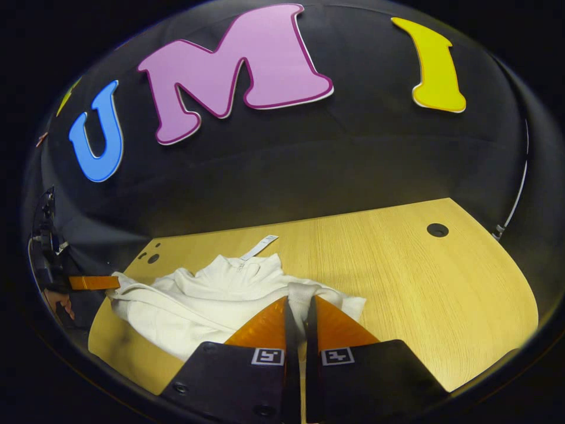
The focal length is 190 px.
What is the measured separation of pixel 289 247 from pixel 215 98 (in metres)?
0.383

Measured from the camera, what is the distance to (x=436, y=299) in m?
0.193

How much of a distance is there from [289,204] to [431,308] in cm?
39.6

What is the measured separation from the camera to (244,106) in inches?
11.36

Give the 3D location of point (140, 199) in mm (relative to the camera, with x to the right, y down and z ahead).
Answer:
(-431, -46, 449)

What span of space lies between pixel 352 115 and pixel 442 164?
0.281m

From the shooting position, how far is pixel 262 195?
445mm

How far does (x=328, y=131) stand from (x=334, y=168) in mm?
96

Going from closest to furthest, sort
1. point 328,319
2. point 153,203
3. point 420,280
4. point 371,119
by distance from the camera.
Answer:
point 328,319
point 420,280
point 371,119
point 153,203

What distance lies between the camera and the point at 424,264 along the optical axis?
0.263 m

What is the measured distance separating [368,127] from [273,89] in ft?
0.647

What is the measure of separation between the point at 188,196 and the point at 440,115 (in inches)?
25.21

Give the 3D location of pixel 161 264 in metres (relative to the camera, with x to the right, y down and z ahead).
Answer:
(-0.372, 0.173, 0.467)

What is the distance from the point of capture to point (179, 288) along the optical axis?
0.344 meters

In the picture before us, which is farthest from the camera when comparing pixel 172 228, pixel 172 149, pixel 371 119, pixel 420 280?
pixel 172 228

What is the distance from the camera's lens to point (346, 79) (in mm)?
238

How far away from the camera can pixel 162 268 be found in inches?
17.55

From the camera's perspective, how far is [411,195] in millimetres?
422

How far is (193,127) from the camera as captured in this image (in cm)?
31.2

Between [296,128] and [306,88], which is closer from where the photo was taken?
[306,88]

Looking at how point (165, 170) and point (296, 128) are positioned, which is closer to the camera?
point (296, 128)

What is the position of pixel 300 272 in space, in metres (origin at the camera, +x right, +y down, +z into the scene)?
(0.033, 0.132, 0.341)

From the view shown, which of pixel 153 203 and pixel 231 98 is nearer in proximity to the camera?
pixel 231 98
